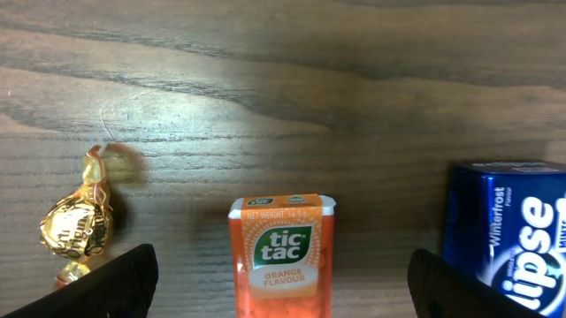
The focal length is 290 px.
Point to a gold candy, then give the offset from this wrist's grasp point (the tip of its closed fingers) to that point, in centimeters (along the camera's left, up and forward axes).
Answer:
[78, 224], offset (7.2, 1.2, 0.6)

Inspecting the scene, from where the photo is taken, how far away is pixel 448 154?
121 mm

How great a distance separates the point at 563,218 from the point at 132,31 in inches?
6.64

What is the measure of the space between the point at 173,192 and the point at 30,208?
58mm

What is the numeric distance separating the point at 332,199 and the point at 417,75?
6.1 cm

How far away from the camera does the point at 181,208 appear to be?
4.67 inches

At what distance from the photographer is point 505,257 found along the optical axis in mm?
99

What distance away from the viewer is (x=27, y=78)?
108mm

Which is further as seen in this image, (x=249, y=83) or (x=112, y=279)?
(x=249, y=83)

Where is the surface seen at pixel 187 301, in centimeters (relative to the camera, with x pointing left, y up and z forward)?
(3.9, -6.2, 12.5)

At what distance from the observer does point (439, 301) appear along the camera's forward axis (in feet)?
0.238

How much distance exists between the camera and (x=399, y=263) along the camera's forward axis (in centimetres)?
12.7

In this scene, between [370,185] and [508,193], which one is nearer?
[508,193]

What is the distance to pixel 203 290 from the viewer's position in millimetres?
124

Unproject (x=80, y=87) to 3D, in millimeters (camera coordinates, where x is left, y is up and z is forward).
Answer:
(76, 28, 110)

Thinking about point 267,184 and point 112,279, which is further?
point 267,184

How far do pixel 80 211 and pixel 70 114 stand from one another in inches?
1.52

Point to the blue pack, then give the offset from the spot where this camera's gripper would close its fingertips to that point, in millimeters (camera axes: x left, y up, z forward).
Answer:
(513, 224), offset (-82, 13, 2)

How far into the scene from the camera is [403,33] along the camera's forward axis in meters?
0.113
